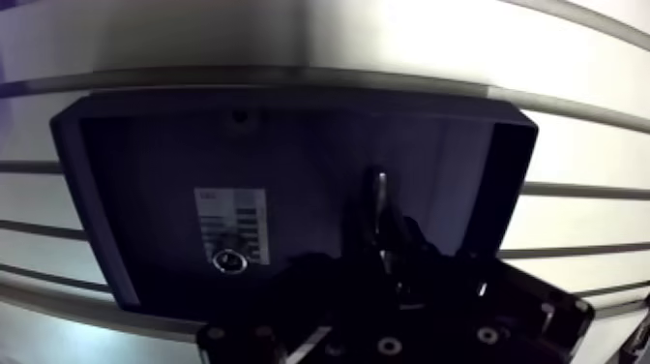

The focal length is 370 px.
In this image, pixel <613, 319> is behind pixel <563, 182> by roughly seven centimetres.
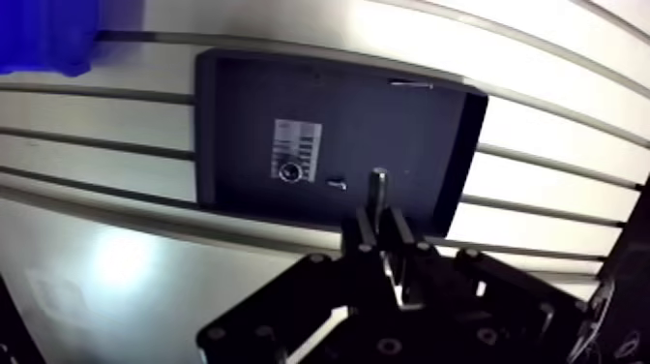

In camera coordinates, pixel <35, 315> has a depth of forty-two centimetres.
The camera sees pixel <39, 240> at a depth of thirty-five centimetres.
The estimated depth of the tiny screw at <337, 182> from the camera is thirty centimetres.
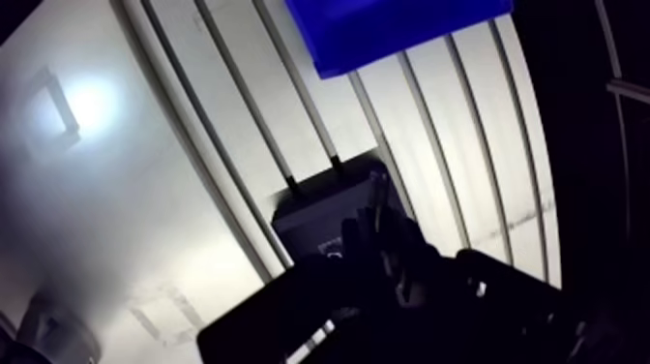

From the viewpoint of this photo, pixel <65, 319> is forty-five centimetres away.
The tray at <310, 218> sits thirty-six centimetres from the camera.
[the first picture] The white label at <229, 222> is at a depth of nineteen centimetres.
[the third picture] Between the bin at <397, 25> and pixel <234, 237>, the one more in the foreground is the bin at <397, 25>.
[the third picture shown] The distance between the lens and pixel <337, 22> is thirty-one centimetres.
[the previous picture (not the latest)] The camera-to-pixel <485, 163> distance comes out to thirty centimetres.
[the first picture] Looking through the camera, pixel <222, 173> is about seventeen centimetres away.
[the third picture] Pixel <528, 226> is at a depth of thirty-nine centimetres.
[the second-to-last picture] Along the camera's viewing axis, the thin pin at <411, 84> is twenty-six centimetres out.
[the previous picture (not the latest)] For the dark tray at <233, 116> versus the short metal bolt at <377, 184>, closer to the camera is the short metal bolt.
